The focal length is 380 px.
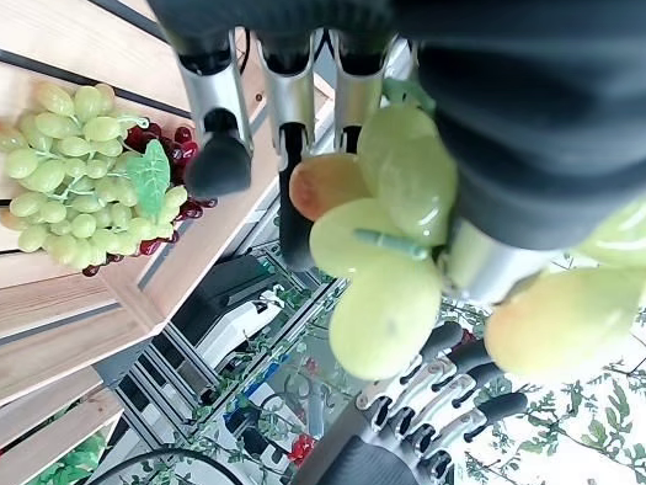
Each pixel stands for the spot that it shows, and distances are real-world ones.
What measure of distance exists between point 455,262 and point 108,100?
0.310m

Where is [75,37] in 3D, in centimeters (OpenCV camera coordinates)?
(-16.5, -13.7, 27.1)

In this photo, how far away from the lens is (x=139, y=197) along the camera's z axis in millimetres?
329

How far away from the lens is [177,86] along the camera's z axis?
383 mm

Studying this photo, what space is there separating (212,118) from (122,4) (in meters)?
0.237

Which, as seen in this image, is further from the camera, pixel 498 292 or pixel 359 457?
pixel 359 457

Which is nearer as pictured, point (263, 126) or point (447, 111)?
point (447, 111)

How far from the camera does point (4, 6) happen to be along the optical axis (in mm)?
226

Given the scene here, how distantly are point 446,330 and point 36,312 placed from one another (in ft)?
1.263

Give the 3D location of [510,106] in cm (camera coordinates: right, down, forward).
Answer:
(2.4, -1.7, 5.0)

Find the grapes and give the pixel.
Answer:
(384, 246)

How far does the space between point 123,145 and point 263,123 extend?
17.0cm

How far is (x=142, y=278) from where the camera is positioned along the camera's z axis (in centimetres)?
49.6

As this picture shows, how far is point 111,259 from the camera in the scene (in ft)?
1.304

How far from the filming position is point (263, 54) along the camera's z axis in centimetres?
12.1

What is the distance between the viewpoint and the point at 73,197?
324mm

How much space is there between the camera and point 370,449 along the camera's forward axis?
242 mm

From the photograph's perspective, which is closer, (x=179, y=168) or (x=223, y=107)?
(x=223, y=107)
